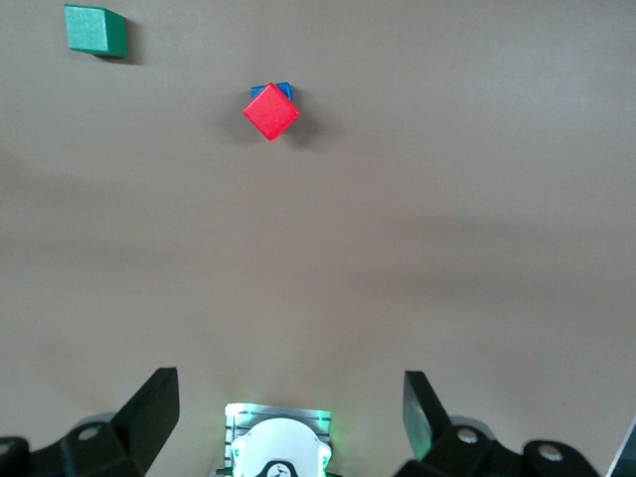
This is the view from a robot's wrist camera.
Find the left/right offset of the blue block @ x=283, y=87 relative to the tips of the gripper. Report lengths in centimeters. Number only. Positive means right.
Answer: -3
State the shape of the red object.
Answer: It is shaped like a cube.
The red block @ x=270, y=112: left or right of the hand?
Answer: left
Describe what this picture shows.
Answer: A few small coloured blocks sit on a plain greyish-beige surface, with black gripper fingers and a white device visible along the bottom edge.
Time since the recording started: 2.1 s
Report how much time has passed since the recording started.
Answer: 2.1 s
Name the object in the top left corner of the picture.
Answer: It is a green block.
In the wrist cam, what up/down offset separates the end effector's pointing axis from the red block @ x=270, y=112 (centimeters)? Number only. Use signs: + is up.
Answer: 18
